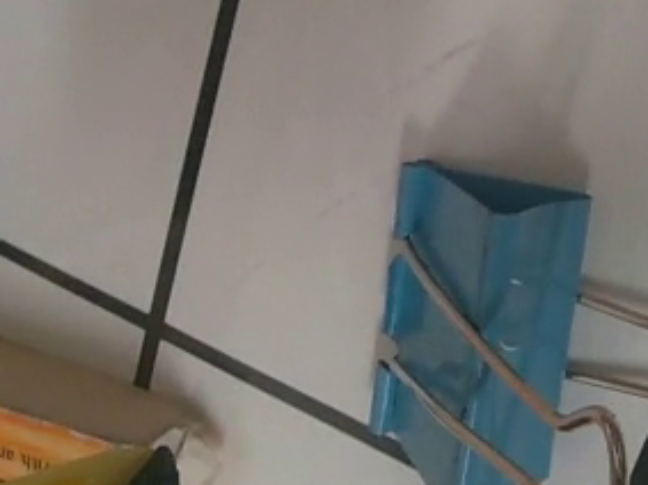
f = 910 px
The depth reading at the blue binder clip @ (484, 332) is 13.8 centimeters.
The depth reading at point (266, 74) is 16.9 centimeters.
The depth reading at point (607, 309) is 14.9 centimeters.
